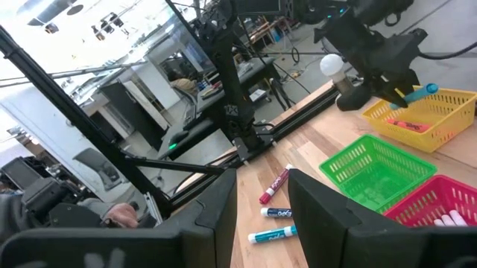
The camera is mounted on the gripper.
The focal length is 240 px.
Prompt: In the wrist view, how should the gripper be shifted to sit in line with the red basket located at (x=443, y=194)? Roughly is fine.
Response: 253 mm right and 125 mm down, roughly.

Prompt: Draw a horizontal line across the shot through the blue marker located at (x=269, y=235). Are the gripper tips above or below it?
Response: In the shot, the gripper tips are above the blue marker located at (x=269, y=235).

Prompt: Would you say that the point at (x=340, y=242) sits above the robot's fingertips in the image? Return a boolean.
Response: False.

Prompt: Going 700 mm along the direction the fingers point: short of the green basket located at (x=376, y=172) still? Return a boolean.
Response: false

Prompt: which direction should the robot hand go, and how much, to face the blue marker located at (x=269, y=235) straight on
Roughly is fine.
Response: 46 mm right and 281 mm down should do it.

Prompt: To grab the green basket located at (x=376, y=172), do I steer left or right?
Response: Going by the photo, right.

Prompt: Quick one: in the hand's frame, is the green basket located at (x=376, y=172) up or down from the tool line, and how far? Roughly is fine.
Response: The up/down move of the end effector in its own frame that lines it up with the green basket located at (x=376, y=172) is 163 mm down.

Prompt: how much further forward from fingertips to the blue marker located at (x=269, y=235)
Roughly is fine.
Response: 263 mm along the approach axis.

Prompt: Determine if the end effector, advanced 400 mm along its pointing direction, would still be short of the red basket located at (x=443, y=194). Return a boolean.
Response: false

